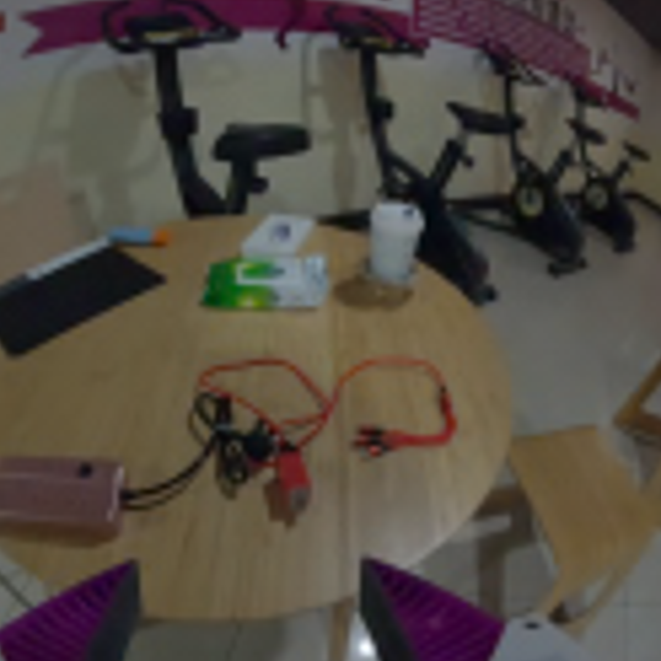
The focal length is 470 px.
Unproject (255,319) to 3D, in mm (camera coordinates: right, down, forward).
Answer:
(-119, -18, 747)

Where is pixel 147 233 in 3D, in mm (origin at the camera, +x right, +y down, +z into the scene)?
(-386, -219, 952)

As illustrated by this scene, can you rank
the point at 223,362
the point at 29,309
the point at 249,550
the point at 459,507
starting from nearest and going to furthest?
the point at 249,550, the point at 459,507, the point at 223,362, the point at 29,309

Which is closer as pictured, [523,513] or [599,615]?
[599,615]

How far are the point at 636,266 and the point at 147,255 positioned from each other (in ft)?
13.655

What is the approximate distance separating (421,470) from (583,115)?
443.3 centimetres

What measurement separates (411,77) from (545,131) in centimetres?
178.5

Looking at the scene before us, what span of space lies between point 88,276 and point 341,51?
221.2 cm

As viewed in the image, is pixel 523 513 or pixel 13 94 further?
pixel 13 94

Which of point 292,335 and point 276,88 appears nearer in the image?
point 292,335

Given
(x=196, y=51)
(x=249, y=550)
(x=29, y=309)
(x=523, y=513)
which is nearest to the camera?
(x=249, y=550)

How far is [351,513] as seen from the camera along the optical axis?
1.560 ft

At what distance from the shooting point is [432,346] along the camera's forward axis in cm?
74.0

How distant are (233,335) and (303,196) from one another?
2215 mm

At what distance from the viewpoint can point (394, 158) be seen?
2.336 m

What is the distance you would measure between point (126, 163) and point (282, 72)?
0.951m

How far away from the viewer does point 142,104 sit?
6.346 ft

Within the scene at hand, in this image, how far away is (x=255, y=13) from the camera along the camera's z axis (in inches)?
77.35

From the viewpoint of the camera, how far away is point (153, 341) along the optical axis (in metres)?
0.680

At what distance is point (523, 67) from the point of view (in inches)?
113.91

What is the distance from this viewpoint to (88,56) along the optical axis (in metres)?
1.637

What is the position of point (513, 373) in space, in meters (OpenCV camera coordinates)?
(0.847, 0.173, 2.046)

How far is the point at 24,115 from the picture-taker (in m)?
1.607
